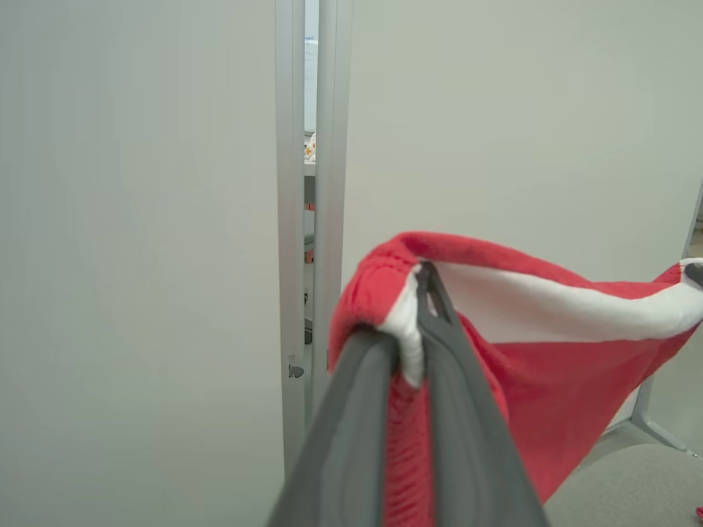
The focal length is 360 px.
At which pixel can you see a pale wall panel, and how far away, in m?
(509, 110), 0.506 m

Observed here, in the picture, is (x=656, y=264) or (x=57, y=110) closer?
(x=57, y=110)

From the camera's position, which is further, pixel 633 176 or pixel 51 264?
pixel 633 176

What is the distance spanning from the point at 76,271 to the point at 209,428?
0.248 m

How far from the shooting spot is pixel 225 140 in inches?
15.76

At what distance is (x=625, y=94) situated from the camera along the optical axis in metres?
0.575

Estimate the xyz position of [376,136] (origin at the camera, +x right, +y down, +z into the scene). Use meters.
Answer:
(0.033, -0.163, 0.452)

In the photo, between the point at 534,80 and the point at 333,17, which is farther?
the point at 534,80

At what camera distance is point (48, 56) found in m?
0.334

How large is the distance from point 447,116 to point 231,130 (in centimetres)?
27.9

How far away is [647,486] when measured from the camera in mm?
474

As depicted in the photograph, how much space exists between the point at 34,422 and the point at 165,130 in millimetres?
352

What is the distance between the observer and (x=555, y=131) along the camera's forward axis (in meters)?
0.547

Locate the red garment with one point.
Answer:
[553, 351]

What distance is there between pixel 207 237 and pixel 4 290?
0.641 ft

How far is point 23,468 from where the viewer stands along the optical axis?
0.427m

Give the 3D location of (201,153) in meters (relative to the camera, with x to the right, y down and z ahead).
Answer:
(-0.159, -0.119, 0.397)

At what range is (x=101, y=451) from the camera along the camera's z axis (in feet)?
1.479

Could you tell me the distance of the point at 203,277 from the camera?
433 mm
